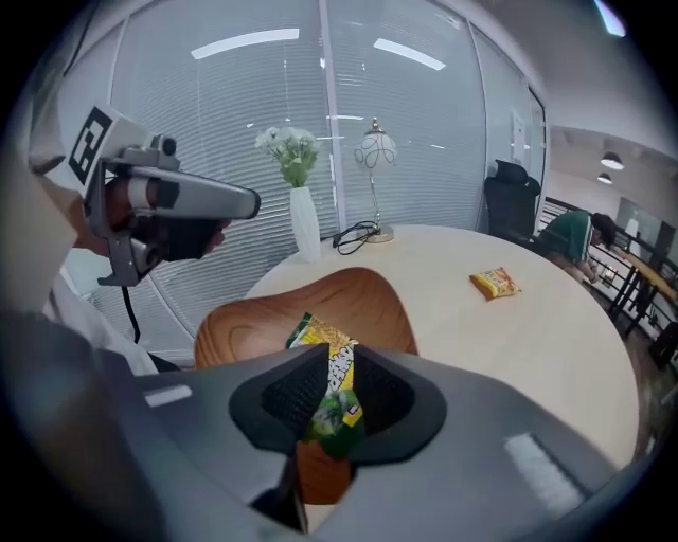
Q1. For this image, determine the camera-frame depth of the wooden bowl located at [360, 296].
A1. Estimated at 22.9 cm.

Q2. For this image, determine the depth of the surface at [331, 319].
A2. Estimated at 23.6 cm.

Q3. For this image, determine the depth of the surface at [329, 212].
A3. Estimated at 71.0 cm.

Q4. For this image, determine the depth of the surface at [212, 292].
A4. Estimated at 71.3 cm.

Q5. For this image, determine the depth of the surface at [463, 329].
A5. Estimated at 21.3 cm.

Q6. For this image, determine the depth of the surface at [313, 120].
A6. Estimated at 50.8 cm.

